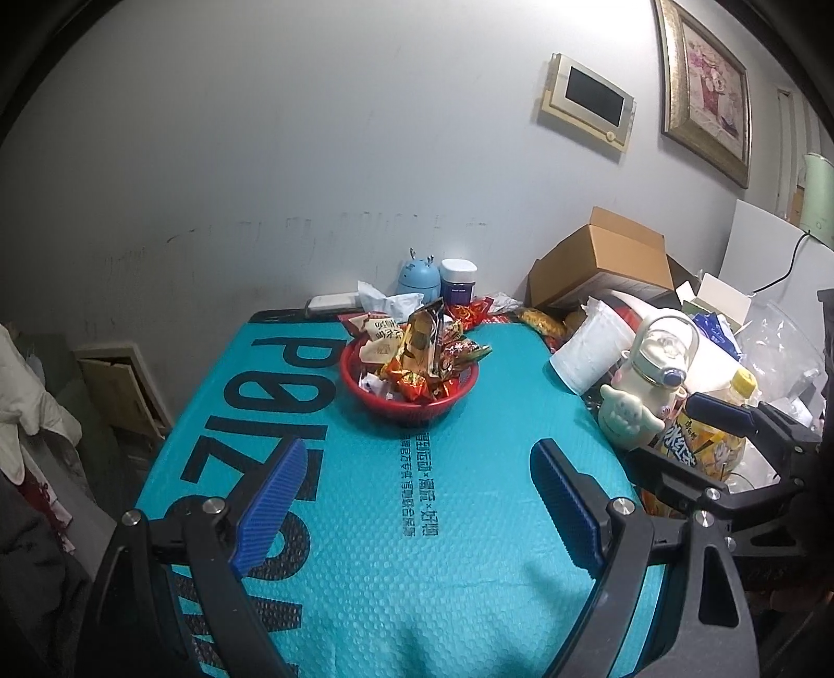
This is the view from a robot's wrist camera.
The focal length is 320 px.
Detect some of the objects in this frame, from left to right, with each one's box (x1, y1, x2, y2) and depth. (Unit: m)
1. snack package: [337, 312, 390, 338]; 0.415 m
2. red plastic basket: [340, 336, 479, 426]; 0.357 m
3. snack package: [358, 336, 401, 365]; 0.397 m
4. snack package: [358, 372, 403, 401]; 0.383 m
5. snack package: [364, 317, 403, 341]; 0.398 m
6. snack package: [382, 357, 433, 402]; 0.349 m
7. blue cartoon humidifier: [396, 249, 440, 304]; 0.592 m
8. snack package: [396, 299, 443, 378]; 0.388 m
9. snack package: [431, 376, 459, 399]; 0.391 m
10. snack package: [440, 319, 463, 346]; 0.415 m
11. snack package: [442, 338, 492, 370]; 0.389 m
12. snack package: [447, 297, 493, 332]; 0.584 m
13. snack package: [516, 308, 567, 341]; 0.570 m
14. brown cardboard box: [529, 207, 674, 309]; 0.463 m

